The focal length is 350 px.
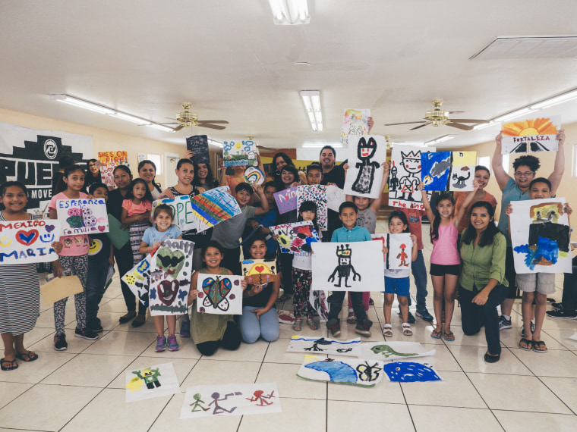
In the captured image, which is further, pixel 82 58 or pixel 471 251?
pixel 82 58

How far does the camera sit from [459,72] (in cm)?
431

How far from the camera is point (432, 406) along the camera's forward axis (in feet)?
7.04

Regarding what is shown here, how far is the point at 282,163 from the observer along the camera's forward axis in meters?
3.92

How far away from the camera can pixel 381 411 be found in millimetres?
2098

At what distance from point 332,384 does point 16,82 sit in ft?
17.9

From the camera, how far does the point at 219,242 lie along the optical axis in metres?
3.38

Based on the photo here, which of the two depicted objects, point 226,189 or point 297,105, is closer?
point 226,189

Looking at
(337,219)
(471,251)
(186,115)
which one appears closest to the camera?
(471,251)

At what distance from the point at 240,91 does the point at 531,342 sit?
15.3 ft

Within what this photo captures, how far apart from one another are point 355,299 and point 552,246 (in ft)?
5.30

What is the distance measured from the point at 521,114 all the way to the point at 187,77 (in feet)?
20.6

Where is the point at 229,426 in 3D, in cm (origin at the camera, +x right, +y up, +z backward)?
(-33, -119, -198)

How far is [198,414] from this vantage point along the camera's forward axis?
2.08m

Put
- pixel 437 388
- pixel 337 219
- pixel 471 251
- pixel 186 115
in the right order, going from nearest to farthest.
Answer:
pixel 437 388, pixel 471 251, pixel 337 219, pixel 186 115

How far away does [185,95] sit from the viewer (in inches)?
219

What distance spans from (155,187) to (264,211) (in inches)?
44.3

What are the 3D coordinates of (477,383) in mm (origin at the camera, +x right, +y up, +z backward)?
(1285, -1145, -2389)

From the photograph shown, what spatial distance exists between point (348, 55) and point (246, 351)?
310cm

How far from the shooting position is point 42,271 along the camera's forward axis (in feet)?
18.3

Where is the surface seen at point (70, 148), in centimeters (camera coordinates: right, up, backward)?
(-501, 155, -808)

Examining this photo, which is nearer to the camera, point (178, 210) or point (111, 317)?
point (178, 210)

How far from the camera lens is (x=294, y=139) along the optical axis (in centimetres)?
1178
